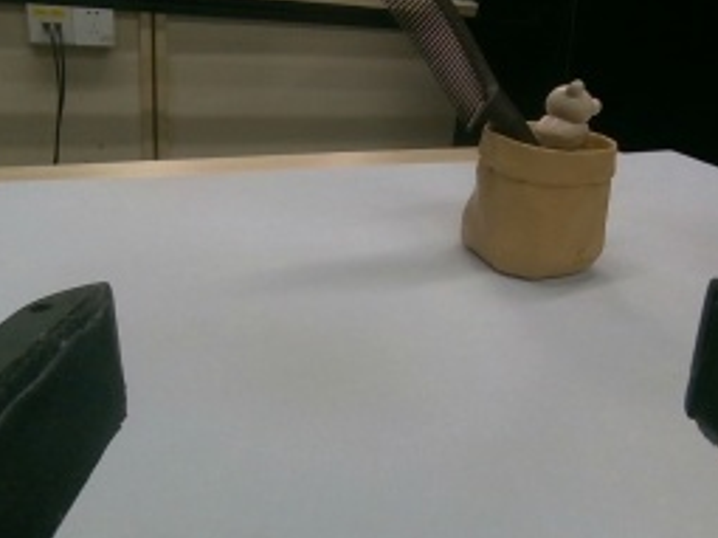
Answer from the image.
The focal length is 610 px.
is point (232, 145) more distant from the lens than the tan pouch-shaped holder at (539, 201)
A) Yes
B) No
A
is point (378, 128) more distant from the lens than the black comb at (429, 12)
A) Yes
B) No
A
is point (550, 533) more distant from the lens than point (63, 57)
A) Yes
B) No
B
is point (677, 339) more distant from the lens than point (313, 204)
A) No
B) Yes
A
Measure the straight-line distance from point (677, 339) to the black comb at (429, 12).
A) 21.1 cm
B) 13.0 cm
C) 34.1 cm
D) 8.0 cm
A
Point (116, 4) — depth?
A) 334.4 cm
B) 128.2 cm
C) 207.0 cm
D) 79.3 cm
B
